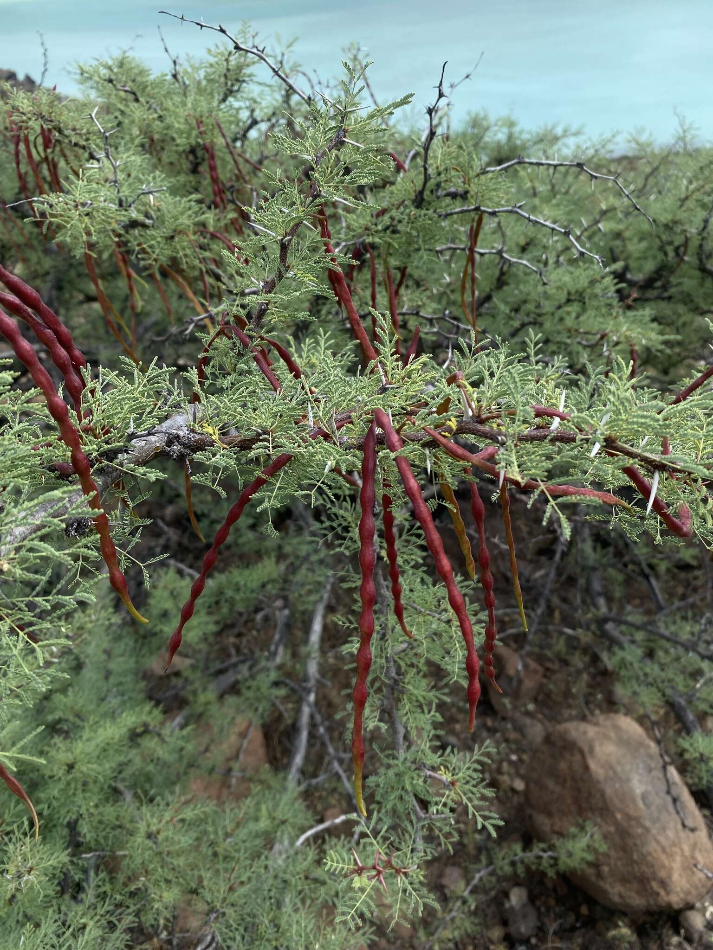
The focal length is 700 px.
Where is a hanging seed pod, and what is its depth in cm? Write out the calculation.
Pixel: (366, 611)
Edges: (358, 807), (372, 423)
Size in pixels = √((372 − 358)² + (807 − 423)²) = 384 px
Real size ≈ 13.6 cm
Distance from the camera = focal length × real size ÷ size in pixels = 700 × 13.6 ÷ 384 = 24.8 cm
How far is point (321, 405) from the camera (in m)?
0.271
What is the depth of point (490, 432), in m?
0.249
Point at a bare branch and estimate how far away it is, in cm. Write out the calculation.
Pixel: (567, 164)
Edges: (484, 168), (651, 220)
Size in pixels = √((651 − 484)² + (220 − 168)²) = 175 px
Real size ≈ 11.1 cm
Distance from the camera = focal length × real size ÷ size in pixels = 700 × 11.1 ÷ 175 = 44.4 cm
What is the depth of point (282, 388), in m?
0.291
